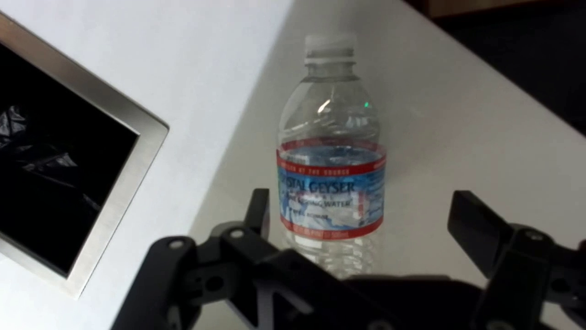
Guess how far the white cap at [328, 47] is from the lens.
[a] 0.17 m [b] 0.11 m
a
